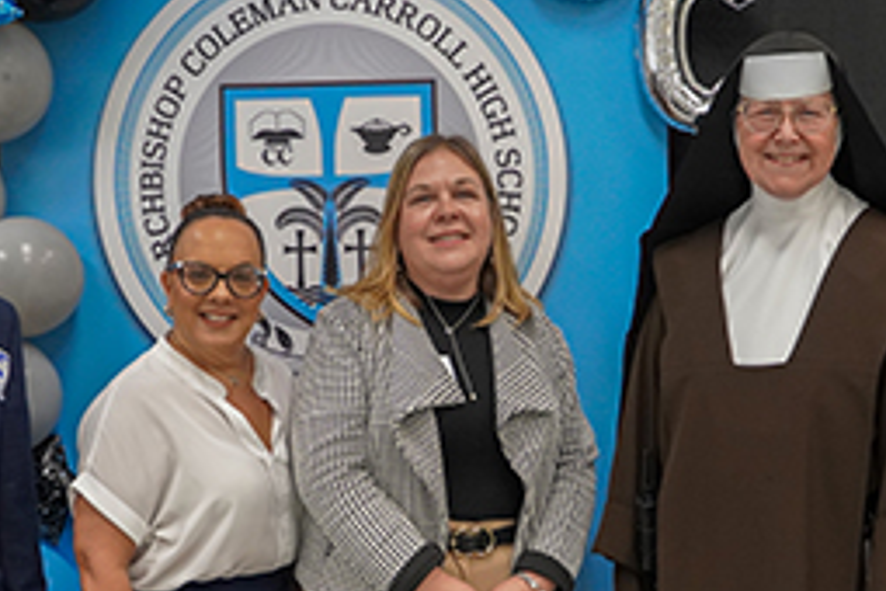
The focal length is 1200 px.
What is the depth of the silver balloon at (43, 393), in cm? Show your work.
Opposite edges: (29, 344), (39, 444)
True span ≈ 22.4 cm
Apparent span = √((39 − 29)² + (444 − 344)²) = 100 px
Depth = focal length × true span / apparent span = 1200 × 22.4 / 100 = 268.8 cm
